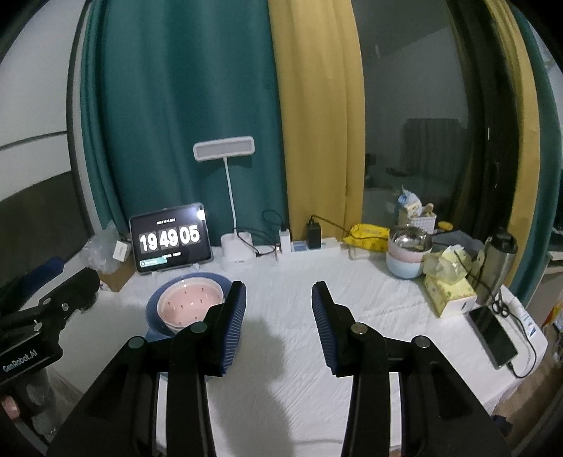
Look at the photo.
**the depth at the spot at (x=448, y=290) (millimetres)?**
329 mm

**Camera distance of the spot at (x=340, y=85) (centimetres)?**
43.4 cm

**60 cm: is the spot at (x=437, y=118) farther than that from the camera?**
Yes

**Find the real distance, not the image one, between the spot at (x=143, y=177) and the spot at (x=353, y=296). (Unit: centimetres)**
69.8 cm

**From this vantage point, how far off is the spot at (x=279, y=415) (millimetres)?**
226 mm

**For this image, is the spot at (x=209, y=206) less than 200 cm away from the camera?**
Yes

